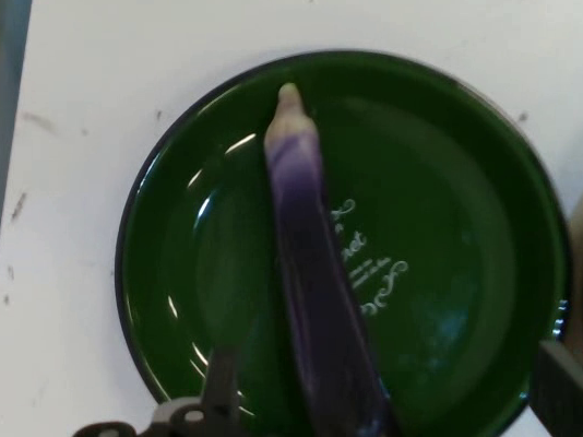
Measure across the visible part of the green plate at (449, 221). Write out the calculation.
Actual size ~ 22.5 cm
Opposite edges: (132, 188), (564, 317)
Size in pixels = sqrt((564 - 132)**2 + (317 - 188)**2) = 451 px
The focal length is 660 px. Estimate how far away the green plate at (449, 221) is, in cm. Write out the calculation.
Depth = focal length * actual size / size in pixels = 660 * 22.5 / 451 = 32.9 cm
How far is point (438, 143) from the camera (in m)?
0.35
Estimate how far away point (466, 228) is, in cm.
34.4
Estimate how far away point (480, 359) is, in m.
0.33
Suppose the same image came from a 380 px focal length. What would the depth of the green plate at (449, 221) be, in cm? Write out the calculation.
Depth = focal length * actual size / size in pixels = 380 * 22.5 / 451 = 19.0 cm
